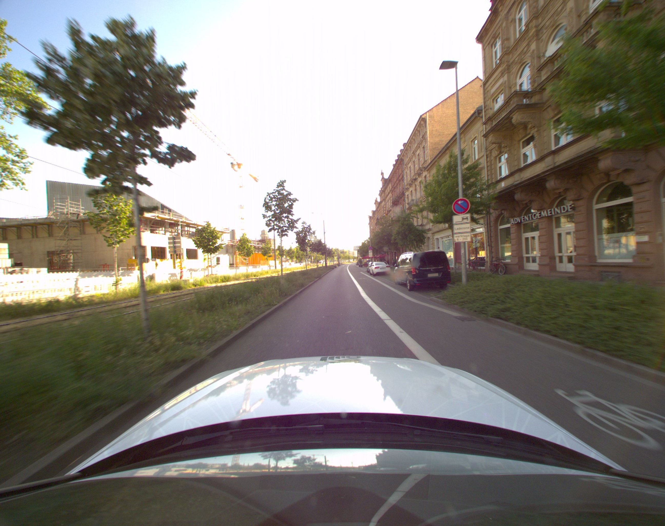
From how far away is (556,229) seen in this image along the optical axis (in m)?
13.0

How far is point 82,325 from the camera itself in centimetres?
404

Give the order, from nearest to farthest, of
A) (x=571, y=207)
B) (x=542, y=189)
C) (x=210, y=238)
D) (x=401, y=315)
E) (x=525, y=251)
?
(x=401, y=315)
(x=571, y=207)
(x=542, y=189)
(x=525, y=251)
(x=210, y=238)

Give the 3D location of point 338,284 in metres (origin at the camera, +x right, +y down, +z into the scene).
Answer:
(0.08, 1.44, 15.58)

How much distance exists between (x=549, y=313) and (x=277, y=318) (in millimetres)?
6047

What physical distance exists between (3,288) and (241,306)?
10.9 meters

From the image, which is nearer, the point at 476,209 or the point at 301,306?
the point at 301,306

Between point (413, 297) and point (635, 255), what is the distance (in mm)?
8207

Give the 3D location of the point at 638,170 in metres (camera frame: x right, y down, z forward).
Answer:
(10.74, -3.18, 8.87)

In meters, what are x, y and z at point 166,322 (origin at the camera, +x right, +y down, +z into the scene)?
(-3.19, 1.12, 4.65)

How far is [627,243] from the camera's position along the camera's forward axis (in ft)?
32.6

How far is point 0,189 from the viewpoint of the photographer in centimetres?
1744

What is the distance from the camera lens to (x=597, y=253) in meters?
11.0

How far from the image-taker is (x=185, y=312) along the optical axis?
503 centimetres

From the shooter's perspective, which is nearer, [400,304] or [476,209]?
[400,304]

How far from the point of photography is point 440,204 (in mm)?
13207

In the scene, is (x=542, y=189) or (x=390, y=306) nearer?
(x=390, y=306)

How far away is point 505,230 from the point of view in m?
17.8

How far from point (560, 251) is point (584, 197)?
2919mm

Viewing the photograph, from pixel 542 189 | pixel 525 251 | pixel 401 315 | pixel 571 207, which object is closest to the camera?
pixel 401 315

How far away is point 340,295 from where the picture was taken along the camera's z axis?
1094cm

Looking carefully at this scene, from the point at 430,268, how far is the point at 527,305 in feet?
20.5

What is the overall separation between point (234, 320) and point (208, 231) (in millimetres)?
21741
